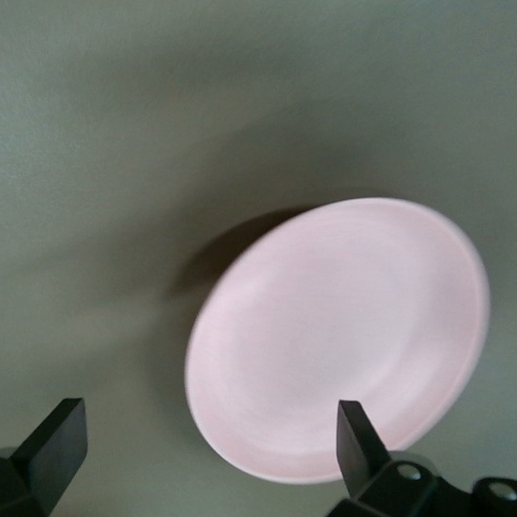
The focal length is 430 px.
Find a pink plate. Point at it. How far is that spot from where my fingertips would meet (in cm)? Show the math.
Where the fingertips would meet: at (210, 426), depth ≈ 16.4 cm
Pink plate: at (358, 301), depth ≈ 27.7 cm
Ahead = object depth - fingertip depth = 27.7 - 16.4 = 11.3 cm
Right of the fingertips ≈ 8.9 cm
Down from the fingertips ≈ -3.8 cm
Straight-line distance = sqrt(ahead^2 + right^2 + down^2) = sqrt(11.3^2 + 8.9^2 + (-3.8)^2) = 14.9 cm
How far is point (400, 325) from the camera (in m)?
0.292
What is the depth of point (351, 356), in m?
0.291
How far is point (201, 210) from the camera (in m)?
0.236
